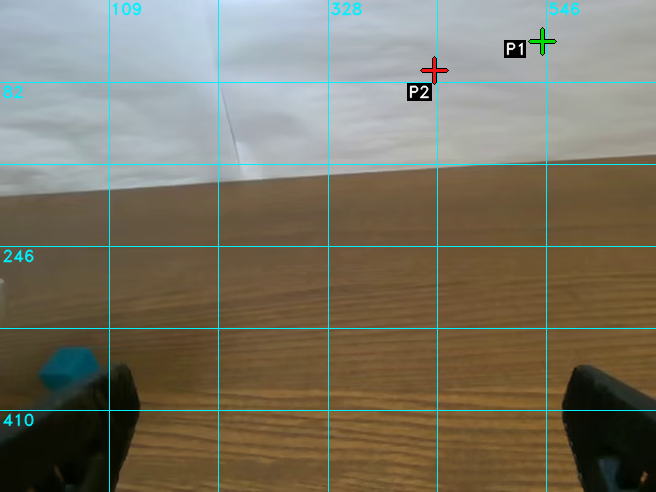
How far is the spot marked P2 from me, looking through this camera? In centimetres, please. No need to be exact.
56 cm

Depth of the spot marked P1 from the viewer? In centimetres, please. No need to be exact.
52 cm

